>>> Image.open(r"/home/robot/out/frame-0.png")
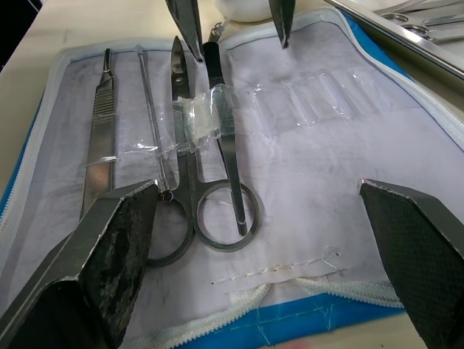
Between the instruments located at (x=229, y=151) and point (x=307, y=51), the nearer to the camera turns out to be the instruments located at (x=229, y=151).
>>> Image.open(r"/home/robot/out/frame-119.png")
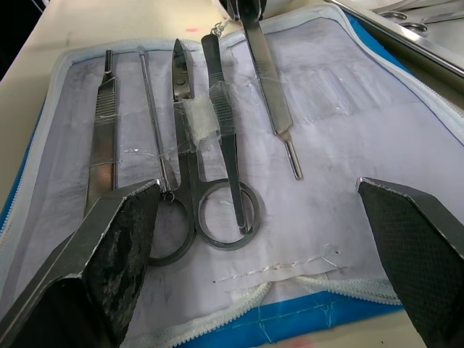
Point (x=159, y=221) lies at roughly 9.9 cm from the camera.
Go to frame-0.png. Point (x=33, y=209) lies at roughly 10.5 cm from the camera.
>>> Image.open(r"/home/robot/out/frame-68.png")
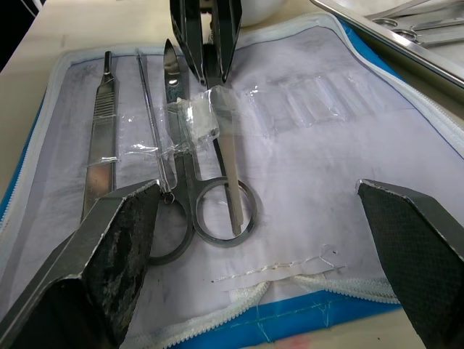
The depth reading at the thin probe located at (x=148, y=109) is 13.7 cm.
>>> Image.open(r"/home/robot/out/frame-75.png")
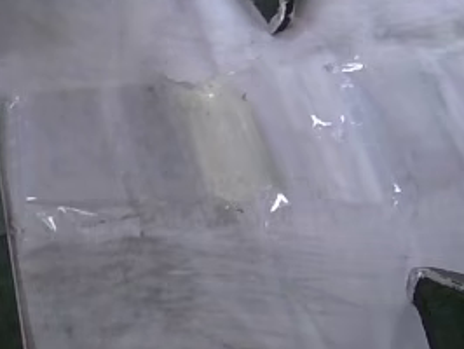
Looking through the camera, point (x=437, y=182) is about 13.8 cm away.
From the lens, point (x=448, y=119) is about 14.9 cm away.
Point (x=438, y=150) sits 14.4 cm from the camera.
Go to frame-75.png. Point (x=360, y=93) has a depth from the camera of 15.0 cm.
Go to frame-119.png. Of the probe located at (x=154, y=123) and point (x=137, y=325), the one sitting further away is the probe located at (x=154, y=123).
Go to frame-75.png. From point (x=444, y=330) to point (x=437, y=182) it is 4.1 cm.
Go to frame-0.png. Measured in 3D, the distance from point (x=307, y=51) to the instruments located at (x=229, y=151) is 8.5 cm.
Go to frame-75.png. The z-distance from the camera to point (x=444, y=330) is 10.4 cm.
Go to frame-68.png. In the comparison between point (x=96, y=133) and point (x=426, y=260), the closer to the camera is point (x=426, y=260).
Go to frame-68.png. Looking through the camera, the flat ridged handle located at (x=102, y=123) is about 13.2 cm away.
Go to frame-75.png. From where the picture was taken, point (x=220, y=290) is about 11.2 cm away.
